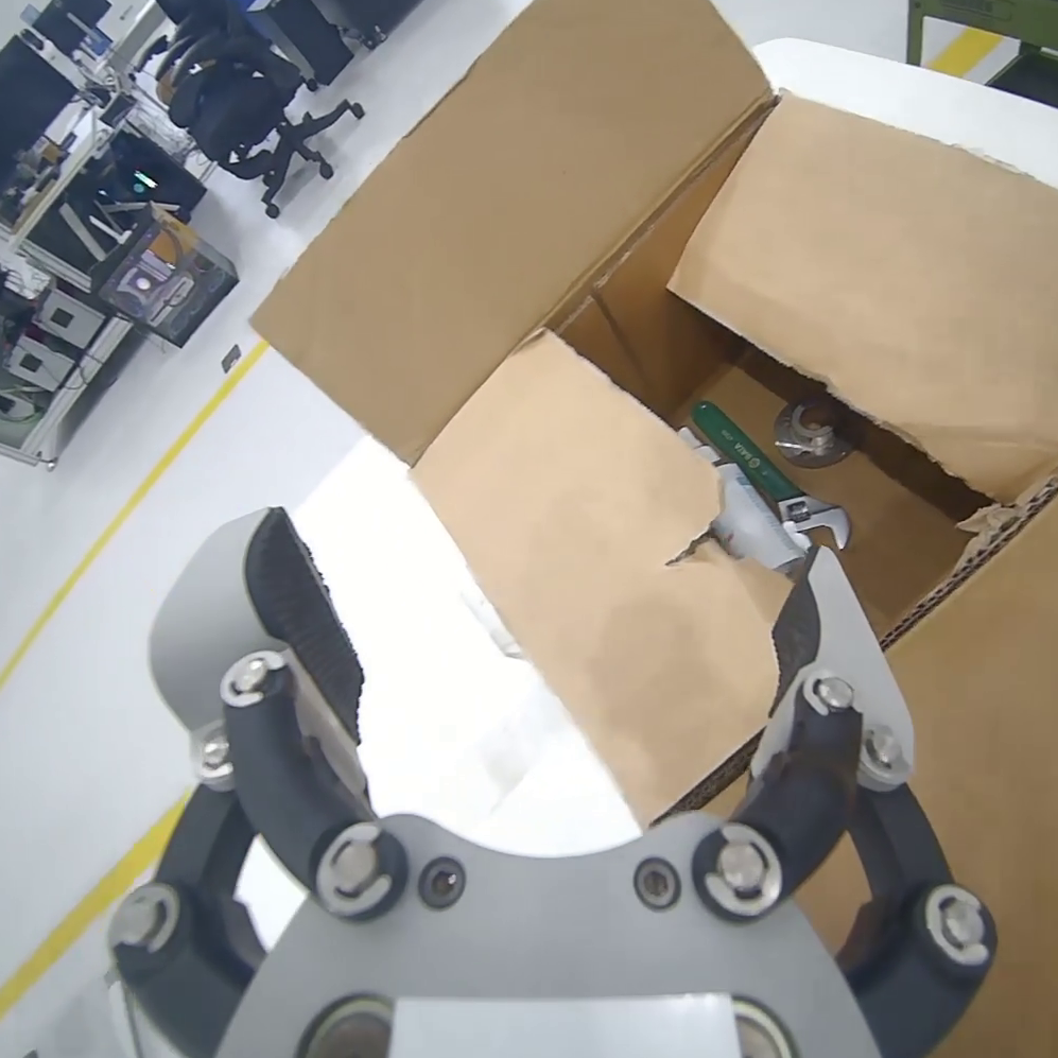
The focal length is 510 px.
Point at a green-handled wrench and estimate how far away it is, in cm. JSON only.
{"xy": [718, 429], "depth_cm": 38.8}
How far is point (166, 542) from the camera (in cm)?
193.5
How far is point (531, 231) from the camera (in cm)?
29.2
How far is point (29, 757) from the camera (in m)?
1.947
